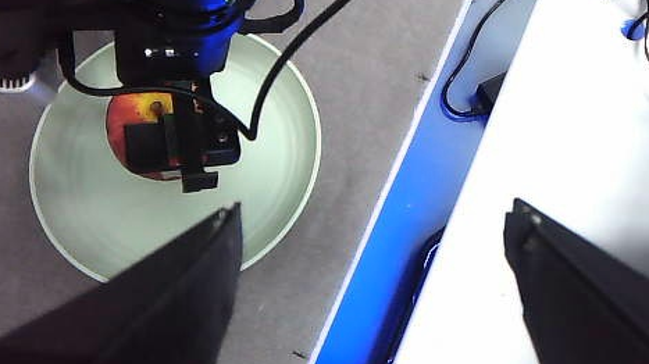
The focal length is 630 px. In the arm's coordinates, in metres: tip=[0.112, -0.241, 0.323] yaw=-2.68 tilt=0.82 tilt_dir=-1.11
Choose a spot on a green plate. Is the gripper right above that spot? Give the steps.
Green plate: pixel (104, 214)
Spot straight below the gripper: (374, 349)
Offset right in the image ≈ -0.188 m
Offset up in the image ≈ 0.087 m
Image right, in the arm's axes = (cos(yaw), sin(yaw)) = (cos(-2.68), sin(-2.68)) = (-0.895, -0.445)
Image up, in the arm's axes = (-sin(yaw), cos(yaw)) = (0.445, -0.895)
Move = offset right × image right + offset up × image up = -0.188 × (-0.895, -0.445) + 0.087 × (0.445, -0.895) = (0.207, 0.006) m
New position = tip + move = (0.112, -0.241) + (0.207, 0.006) = (0.319, -0.235) m
Length of the move = √(0.207² + 0.006²) = 0.207 m
Lined up (within 0.02 m)? 0.207 ≥ 0.02, so no
